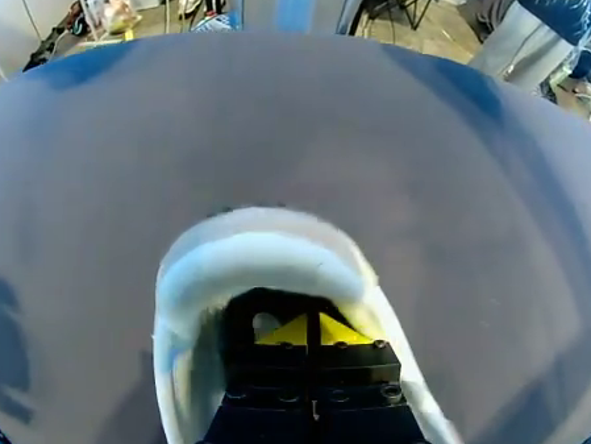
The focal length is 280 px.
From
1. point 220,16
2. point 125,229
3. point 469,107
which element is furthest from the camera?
point 220,16

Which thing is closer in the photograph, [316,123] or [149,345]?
[149,345]

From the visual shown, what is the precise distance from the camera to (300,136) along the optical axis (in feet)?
0.656

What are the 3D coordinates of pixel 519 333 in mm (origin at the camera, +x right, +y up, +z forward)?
(186, -99, 165)

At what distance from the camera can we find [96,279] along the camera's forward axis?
0.151m

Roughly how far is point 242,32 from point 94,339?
30.1 cm

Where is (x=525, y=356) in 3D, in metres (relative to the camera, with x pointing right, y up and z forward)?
(0.196, -0.122, 0.158)

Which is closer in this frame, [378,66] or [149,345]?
[149,345]

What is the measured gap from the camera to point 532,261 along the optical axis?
0.615ft

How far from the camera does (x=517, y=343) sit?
0.531ft

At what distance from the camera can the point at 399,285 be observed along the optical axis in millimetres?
171

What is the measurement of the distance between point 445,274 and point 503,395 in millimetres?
127

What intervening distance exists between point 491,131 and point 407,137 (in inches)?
4.71

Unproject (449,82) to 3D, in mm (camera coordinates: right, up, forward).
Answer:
(170, 155, 247)

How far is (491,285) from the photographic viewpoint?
0.177 meters

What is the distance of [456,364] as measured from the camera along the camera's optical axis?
0.155 meters

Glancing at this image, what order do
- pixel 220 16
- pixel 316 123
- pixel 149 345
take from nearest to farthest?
pixel 149 345 < pixel 316 123 < pixel 220 16

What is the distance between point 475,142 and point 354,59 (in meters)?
0.146

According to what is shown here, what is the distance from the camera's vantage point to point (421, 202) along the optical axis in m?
0.193

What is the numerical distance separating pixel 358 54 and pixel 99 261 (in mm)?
292

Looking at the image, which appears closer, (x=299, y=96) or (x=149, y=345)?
(x=149, y=345)

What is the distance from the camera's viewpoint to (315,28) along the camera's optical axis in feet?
1.669

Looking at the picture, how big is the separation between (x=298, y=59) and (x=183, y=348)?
245 mm
